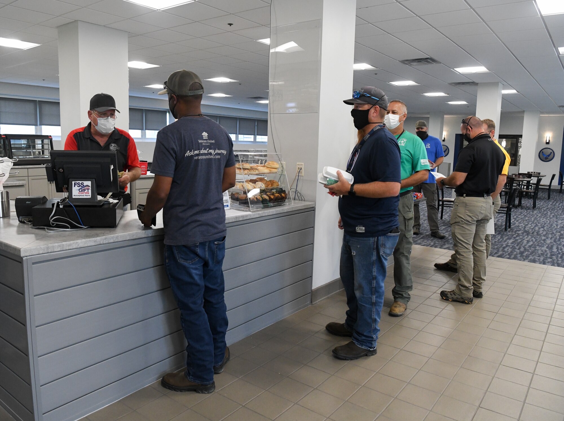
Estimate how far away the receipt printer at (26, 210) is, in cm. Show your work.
Edges: (15, 200), (47, 200)
Actual size ≈ 17.5 cm
Size in pixels = 47 − 15 = 32 px
Focal length ≈ 410 px
Distance = focal length × actual size ÷ size in pixels = 410 × 17.5 ÷ 32 = 224.2 cm
